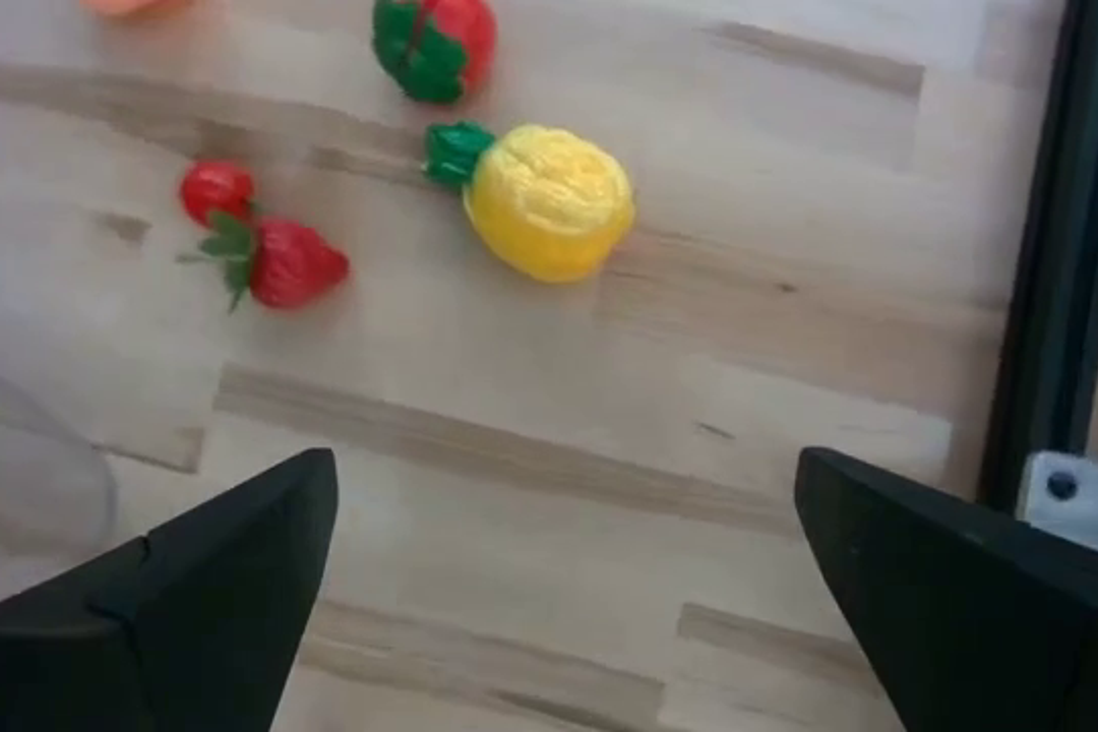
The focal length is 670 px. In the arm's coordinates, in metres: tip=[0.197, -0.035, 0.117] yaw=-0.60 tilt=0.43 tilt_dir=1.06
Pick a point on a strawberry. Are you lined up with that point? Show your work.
Strawberry: pixel (289, 265)
Going straight down, the gripper lands at: (568, 441)
Offset right in the picture ≈ -0.095 m
Offset up in the picture ≈ 0.059 m
Picture right, in the arm's axes = (cos(yaw), sin(yaw)) = (cos(-0.60), sin(-0.60)) = (0.825, -0.565)
Picture up, in the arm's axes = (-sin(yaw), cos(yaw)) = (0.565, 0.825)
Move = offset right · picture right + offset up · picture up = -0.095 · (0.825, -0.565) + 0.059 · (0.565, 0.825) = (-0.045, 0.102) m
Goal = tip + move = (0.197, -0.035) + (-0.045, 0.102) = (0.152, 0.067) m
Length of the move = √((-0.045)² + 0.102²) = 0.111 m
Lined up (within 0.02 m)? 0.111 ≥ 0.02, so no
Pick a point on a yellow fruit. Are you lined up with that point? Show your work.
Yellow fruit: pixel (547, 200)
Going straight down, the gripper lands at: (568, 441)
Offset right in the picture ≈ -0.007 m
Offset up in the picture ≈ 0.076 m
Picture right, in the arm's axes = (cos(yaw), sin(yaw)) = (cos(-0.60), sin(-0.60)) = (0.825, -0.565)
Picture up, in the arm's axes = (-sin(yaw), cos(yaw)) = (0.565, 0.825)
Move = offset right · picture right + offset up · picture up = -0.007 · (0.825, -0.565) + 0.076 · (0.565, 0.825) = (0.037, 0.067) m
Goal = tip + move = (0.197, -0.035) + (0.037, 0.067) = (0.234, 0.032) m
Length of the move = √(0.037² + 0.067²) = 0.077 m
Lined up (within 0.02 m)? 0.077 ≥ 0.02, so no
